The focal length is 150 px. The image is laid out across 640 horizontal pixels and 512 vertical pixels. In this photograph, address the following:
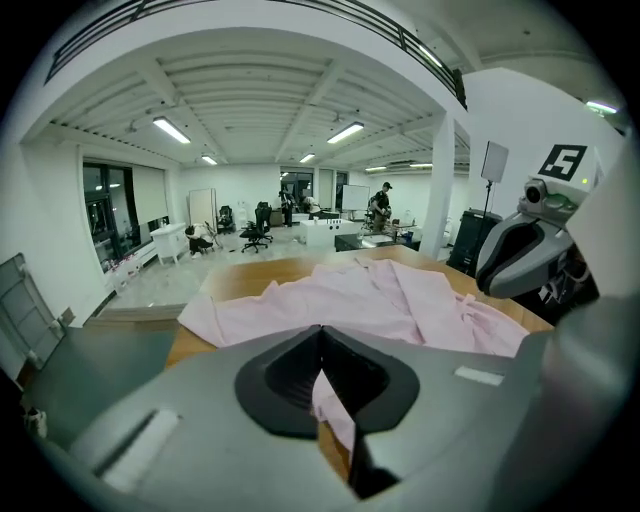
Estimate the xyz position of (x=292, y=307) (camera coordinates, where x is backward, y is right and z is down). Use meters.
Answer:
(-0.349, -0.061, 0.132)

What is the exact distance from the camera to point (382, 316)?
0.314 m

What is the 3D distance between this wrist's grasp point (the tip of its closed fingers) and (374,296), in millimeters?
334

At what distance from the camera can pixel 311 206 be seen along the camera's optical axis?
184.60 inches

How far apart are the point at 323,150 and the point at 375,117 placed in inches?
105.50

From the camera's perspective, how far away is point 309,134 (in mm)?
3236

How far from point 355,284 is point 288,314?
23.1 centimetres

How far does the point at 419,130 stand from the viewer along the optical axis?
6.622 feet

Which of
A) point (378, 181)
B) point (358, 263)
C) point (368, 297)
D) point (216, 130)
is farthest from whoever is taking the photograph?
point (378, 181)

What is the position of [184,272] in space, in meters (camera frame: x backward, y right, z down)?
(-2.497, -2.731, 0.408)

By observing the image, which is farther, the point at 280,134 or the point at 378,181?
the point at 378,181

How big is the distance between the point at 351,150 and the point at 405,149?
5.422ft

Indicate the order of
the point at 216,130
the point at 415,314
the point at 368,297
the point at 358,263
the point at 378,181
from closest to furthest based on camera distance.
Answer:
the point at 415,314 < the point at 368,297 < the point at 358,263 < the point at 216,130 < the point at 378,181

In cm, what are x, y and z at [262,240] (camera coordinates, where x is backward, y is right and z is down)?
(-441.8, -167.1, -37.0)

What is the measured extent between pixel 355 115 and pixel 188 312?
136.45 inches

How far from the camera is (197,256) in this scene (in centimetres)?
320.9

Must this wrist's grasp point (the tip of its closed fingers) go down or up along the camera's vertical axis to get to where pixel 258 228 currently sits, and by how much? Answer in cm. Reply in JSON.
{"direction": "up", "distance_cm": 64.0}

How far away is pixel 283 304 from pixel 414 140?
14.259ft

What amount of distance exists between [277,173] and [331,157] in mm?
2145

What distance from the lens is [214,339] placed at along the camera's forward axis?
0.829ft

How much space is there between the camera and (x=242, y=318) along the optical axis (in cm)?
31.4

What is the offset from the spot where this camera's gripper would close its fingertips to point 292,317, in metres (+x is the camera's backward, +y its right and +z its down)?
(-0.210, -0.064, 0.092)

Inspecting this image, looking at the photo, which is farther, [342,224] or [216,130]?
[342,224]

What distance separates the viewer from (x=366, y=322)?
0.299 meters

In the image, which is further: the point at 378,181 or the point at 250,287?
the point at 378,181

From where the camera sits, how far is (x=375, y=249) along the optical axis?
0.780 metres

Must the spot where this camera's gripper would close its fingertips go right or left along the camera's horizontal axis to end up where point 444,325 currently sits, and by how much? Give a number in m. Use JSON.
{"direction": "right", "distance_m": 0.288}
